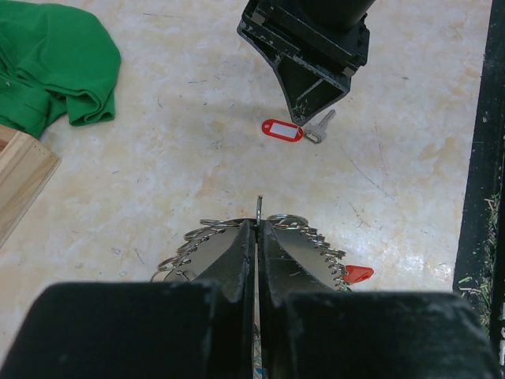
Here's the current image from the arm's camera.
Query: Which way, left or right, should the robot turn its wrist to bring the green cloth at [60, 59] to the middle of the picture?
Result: Left
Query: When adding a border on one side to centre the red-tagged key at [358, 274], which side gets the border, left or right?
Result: Right
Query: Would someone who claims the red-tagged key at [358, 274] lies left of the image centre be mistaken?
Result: Yes
